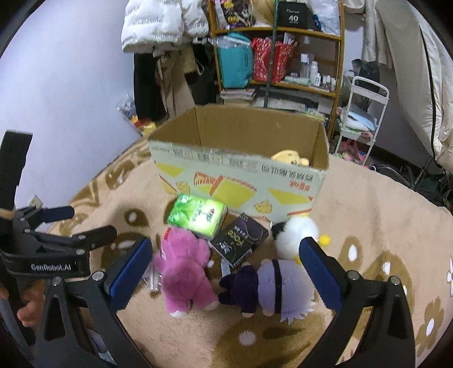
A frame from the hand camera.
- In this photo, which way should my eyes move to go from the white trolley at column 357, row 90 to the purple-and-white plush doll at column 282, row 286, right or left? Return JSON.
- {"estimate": "left"}
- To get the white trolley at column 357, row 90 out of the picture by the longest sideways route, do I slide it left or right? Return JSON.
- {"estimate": "left"}
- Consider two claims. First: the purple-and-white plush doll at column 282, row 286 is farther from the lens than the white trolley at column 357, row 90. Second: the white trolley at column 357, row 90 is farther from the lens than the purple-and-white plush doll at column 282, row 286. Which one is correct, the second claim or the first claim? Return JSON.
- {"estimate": "the second claim"}
